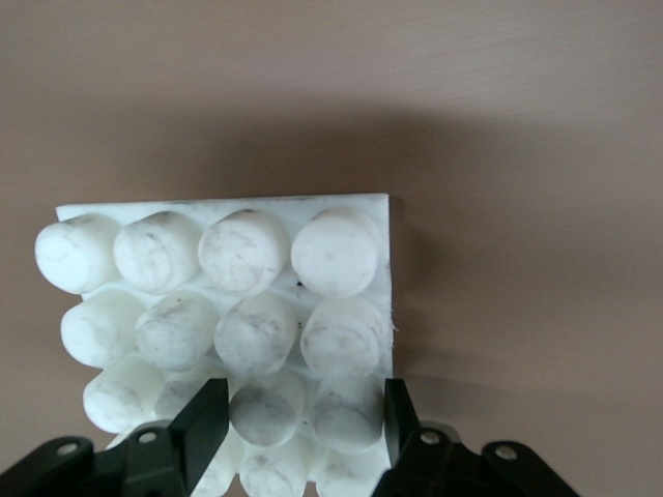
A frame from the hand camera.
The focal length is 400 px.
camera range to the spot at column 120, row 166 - 15.3 centimetres
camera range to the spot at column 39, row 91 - 14.9 centimetres
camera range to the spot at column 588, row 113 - 12.1 centimetres
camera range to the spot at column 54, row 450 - 10.5 centimetres
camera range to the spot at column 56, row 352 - 19.0 centimetres
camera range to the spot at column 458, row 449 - 11.3 centimetres
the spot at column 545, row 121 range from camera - 12.3 centimetres
